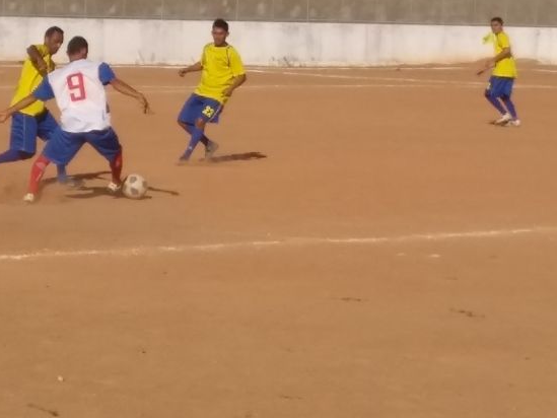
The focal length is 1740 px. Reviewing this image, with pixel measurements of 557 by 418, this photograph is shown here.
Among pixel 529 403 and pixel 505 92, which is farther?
pixel 505 92

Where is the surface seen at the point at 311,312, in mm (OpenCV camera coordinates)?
(199, 619, 10384)

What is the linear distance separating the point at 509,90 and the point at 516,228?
11524 mm

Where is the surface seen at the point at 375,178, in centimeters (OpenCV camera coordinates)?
(103, -33, 1837)

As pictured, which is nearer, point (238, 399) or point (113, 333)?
point (238, 399)

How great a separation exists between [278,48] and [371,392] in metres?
42.4

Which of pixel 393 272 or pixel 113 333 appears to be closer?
pixel 113 333

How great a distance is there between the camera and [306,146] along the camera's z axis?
866 inches

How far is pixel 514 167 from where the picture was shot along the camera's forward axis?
19915mm

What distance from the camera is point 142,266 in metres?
12.0

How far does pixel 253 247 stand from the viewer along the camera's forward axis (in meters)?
13.1

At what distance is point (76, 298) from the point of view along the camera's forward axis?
34.9 feet

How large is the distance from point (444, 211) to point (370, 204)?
2.50 feet

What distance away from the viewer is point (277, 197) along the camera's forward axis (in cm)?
1650

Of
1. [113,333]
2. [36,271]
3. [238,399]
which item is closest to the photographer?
[238,399]

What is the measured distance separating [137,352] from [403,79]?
33.6m

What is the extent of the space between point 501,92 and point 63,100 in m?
12.0

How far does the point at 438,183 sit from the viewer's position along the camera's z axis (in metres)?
18.1

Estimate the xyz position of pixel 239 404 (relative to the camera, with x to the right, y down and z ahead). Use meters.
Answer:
(-0.18, 0.90, 8.01)

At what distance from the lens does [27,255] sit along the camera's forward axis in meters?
12.4

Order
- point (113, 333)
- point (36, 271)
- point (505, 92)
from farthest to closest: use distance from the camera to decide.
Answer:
point (505, 92)
point (36, 271)
point (113, 333)

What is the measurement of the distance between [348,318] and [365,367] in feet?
4.56

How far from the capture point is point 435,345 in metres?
9.47
